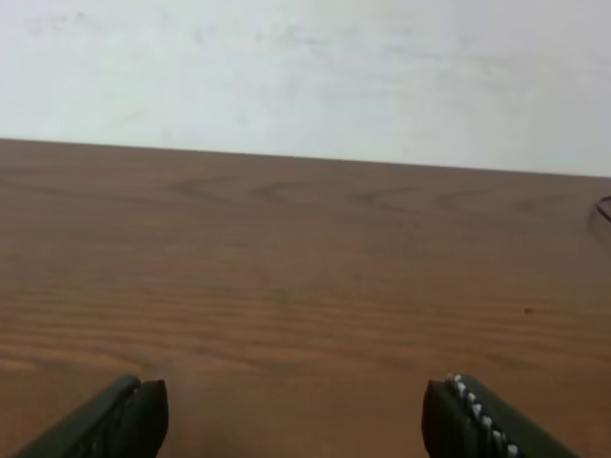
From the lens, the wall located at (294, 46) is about 55.6 cm away.
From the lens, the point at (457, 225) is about 52.7 cm away.
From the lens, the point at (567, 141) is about 66.0 cm away.
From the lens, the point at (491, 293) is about 42.8 cm away.
